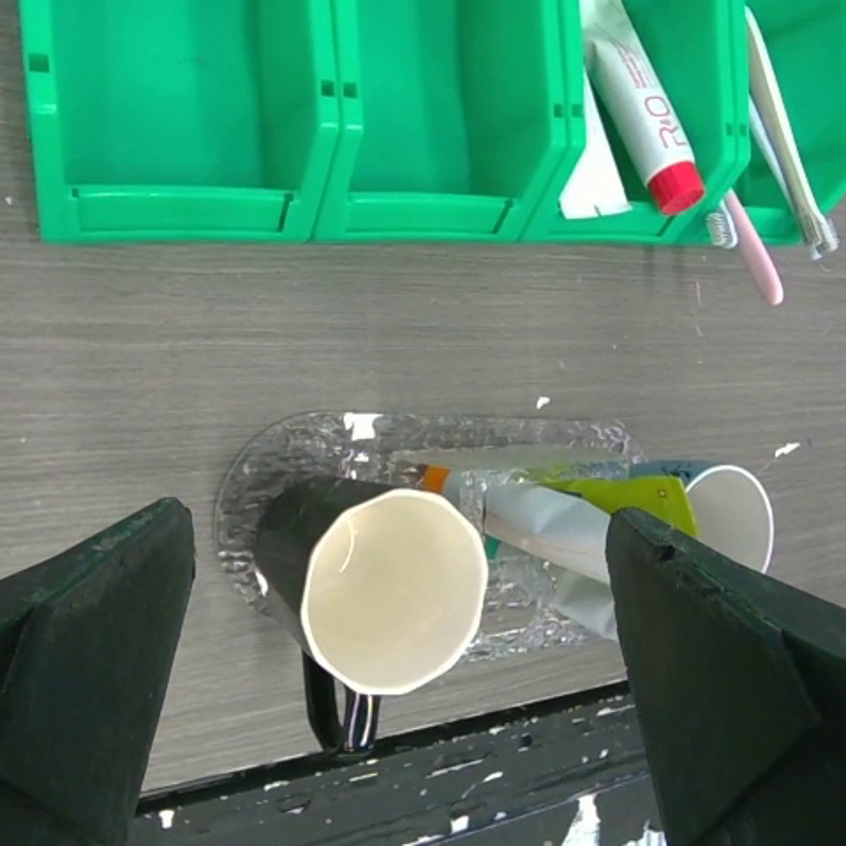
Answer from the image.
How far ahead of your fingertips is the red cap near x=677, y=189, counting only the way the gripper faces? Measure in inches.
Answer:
11.6
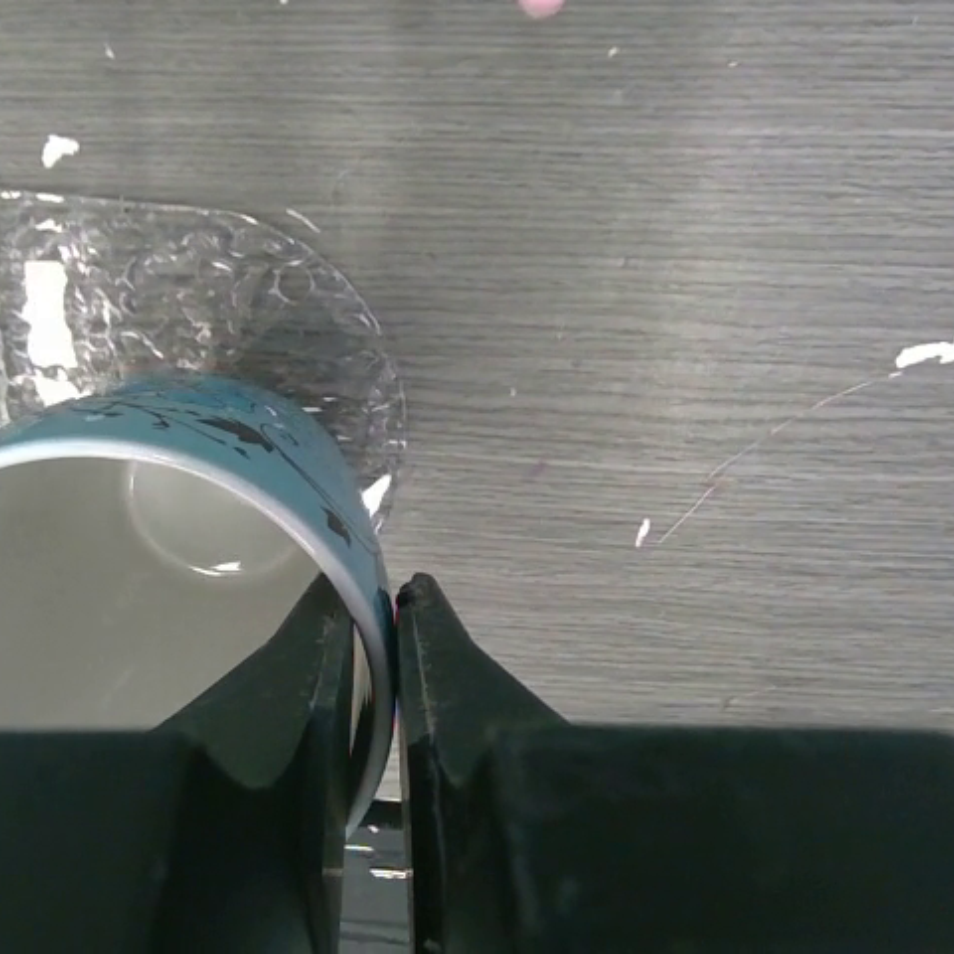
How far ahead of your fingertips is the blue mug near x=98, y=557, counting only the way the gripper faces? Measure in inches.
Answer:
1.3
